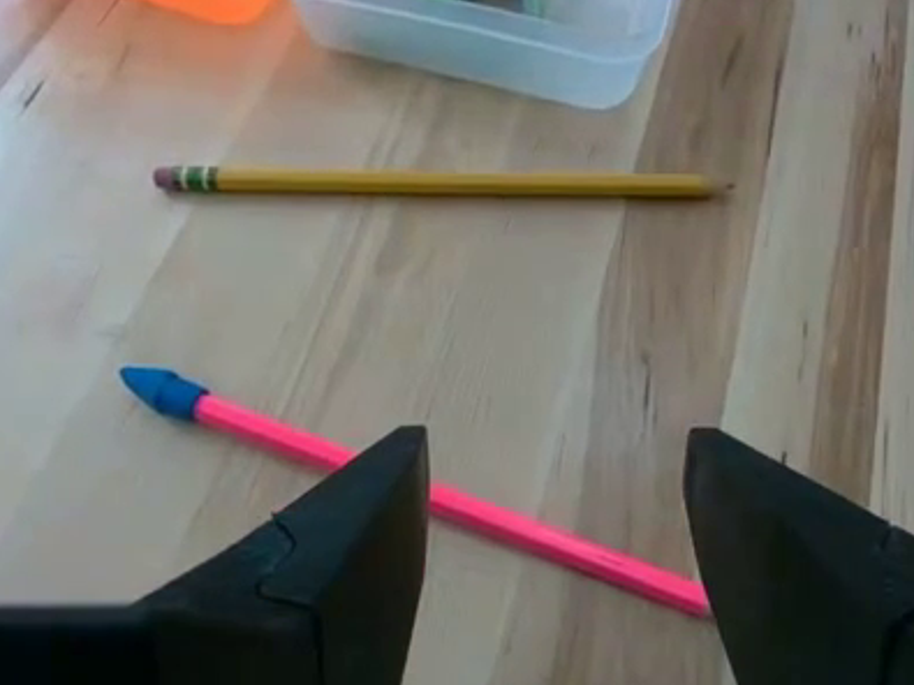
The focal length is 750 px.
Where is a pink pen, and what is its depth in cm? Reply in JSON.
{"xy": [179, 399], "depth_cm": 20.6}
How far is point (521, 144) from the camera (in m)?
0.26
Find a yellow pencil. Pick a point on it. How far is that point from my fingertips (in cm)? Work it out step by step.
Where the fingertips would meet: at (570, 469), depth ≈ 11.0 cm
Yellow pencil: at (179, 179), depth ≈ 24.4 cm
Forward = object depth − fingertip depth = 24.4 − 11.0 = 13.4 cm
Right of the fingertips ≈ -11.5 cm
Down from the fingertips ≈ -7.1 cm
Distance = √(forward² + right² + down²) = √(13.4² + (-11.5)² + (-7.1)²) = 19.0 cm
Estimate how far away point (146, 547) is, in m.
0.20
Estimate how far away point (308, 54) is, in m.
0.27
